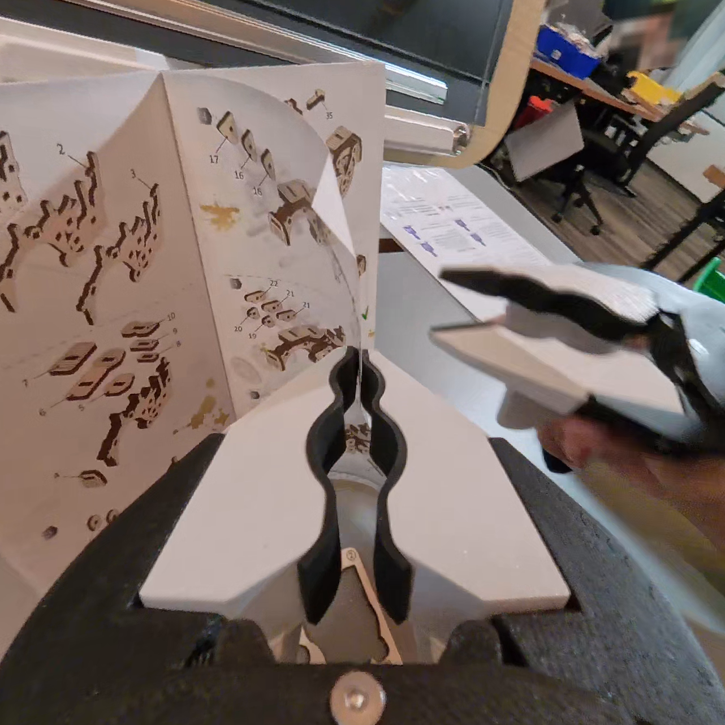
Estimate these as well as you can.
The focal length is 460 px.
Operator: Estimate how far from the lens the spot at pixel (634,674) is.
Robot: ~5.4 cm
Operator: How far off is the spot at pixel (255,245) from whoever took this picture?
Robot: ~15.4 cm
Operator: How much distance separates the camera from the spot at pixel (85,553)?
Robot: ~6.9 cm
Operator: How far from the camera would you say the spot at pixel (348,46) is?
Robot: ~18.4 cm
Operator: Depth reading at the spot at pixel (288,403)?
Robot: ~10.4 cm
Operator: What depth would a depth sensor at the camera report for the spot at pixel (547,501)?
Robot: ~7.9 cm
Operator: Please report the distance between the lens and the spot at pixel (714,372).
Robot: ~18.9 cm
Operator: What's the straight distance from the spot at pixel (85,553) over to the spot at pixel (714,372)?
Robot: ~22.5 cm
